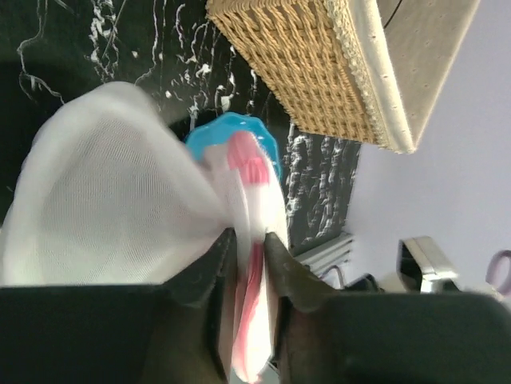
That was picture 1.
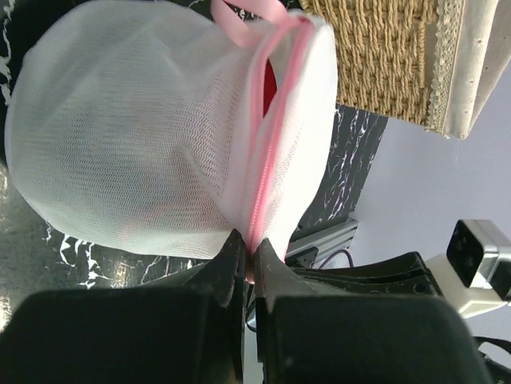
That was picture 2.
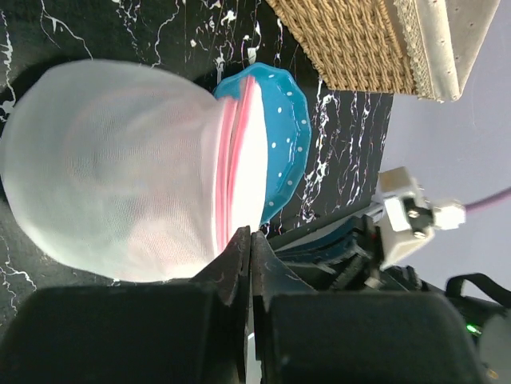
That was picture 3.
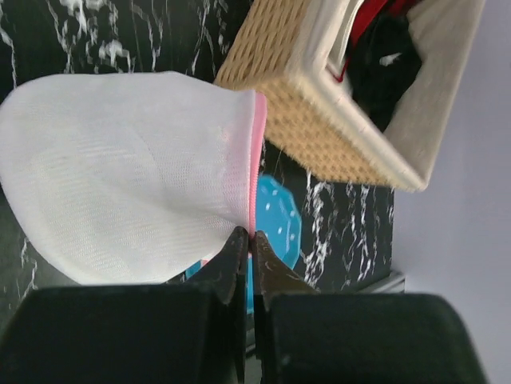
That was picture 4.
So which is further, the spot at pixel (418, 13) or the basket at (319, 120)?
spot at pixel (418, 13)
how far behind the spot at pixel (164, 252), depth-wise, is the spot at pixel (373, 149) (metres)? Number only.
0.190
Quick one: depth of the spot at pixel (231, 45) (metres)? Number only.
0.409
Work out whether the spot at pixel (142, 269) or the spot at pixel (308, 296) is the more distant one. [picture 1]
spot at pixel (142, 269)
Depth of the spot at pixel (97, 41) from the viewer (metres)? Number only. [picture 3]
0.242
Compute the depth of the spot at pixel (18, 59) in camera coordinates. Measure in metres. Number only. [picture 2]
0.179
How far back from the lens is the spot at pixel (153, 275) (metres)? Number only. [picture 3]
0.197
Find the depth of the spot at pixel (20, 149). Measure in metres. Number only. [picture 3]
0.203
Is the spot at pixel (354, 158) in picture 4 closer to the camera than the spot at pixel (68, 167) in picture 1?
no
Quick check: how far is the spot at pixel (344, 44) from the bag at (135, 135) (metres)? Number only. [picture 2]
0.288
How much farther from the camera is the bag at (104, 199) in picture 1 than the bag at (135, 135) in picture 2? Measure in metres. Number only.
0.049
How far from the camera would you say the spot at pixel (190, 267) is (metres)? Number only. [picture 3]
0.187
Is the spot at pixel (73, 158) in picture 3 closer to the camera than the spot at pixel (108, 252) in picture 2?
yes
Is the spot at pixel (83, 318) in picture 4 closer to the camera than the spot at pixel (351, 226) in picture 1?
yes
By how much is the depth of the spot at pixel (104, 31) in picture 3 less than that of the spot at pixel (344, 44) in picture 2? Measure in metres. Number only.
0.101
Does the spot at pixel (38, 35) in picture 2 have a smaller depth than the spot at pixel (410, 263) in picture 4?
yes
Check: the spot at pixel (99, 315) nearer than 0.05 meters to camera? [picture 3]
yes
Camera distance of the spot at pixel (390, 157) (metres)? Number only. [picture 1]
0.709
